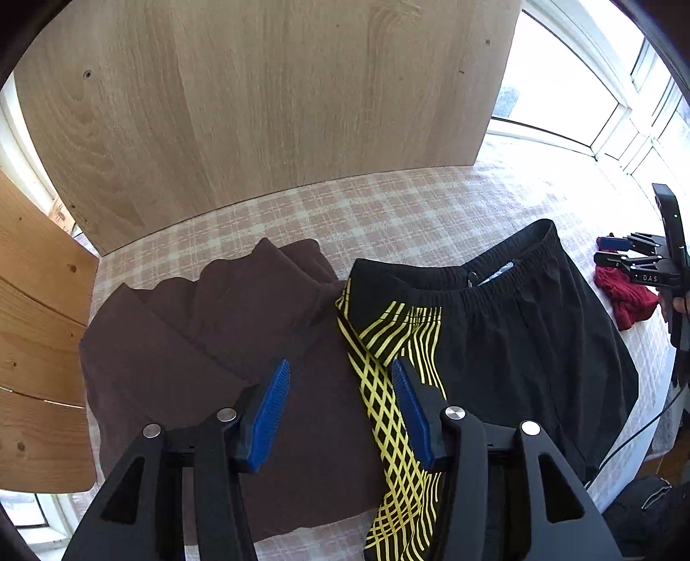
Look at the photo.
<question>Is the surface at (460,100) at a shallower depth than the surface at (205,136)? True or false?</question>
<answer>false</answer>
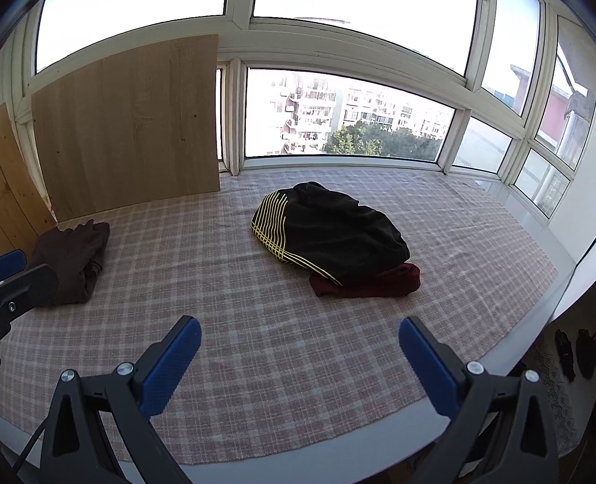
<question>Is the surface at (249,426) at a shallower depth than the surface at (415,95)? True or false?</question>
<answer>true</answer>
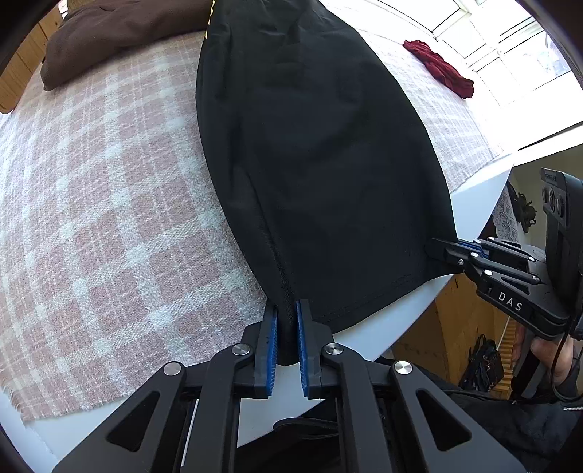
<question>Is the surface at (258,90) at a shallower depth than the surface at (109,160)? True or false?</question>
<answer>false</answer>
